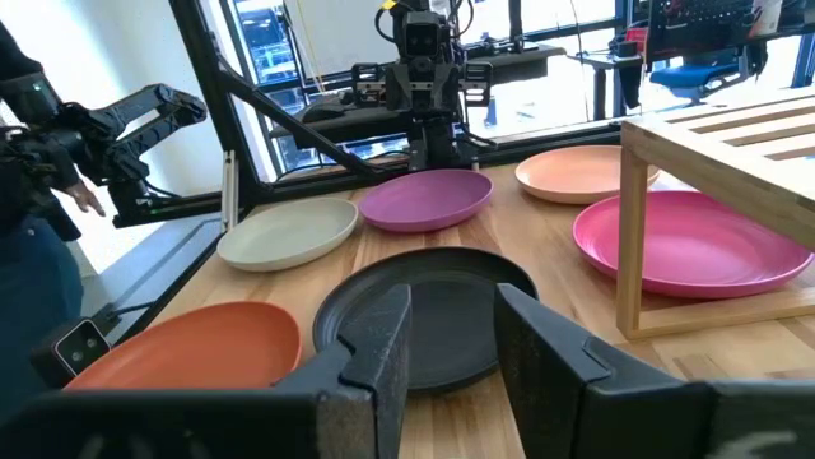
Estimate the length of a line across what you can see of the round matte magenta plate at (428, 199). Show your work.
True size ≈ 19.2 cm
Edges: (360, 212), (491, 190)
Size in the image = √((491 − 360)² + (212 − 190)²) = 133 px
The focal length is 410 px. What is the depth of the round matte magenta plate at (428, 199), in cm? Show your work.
Depth = focal length × true size / size in the image = 410 × 19.2 / 133 = 59.2 cm
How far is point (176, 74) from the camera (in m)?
2.853
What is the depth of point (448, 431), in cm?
27.6
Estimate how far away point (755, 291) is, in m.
0.320
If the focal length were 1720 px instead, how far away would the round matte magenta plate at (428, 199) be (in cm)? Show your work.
Depth = focal length × true size / size in the image = 1720 × 19.2 / 133 = 248.3 cm
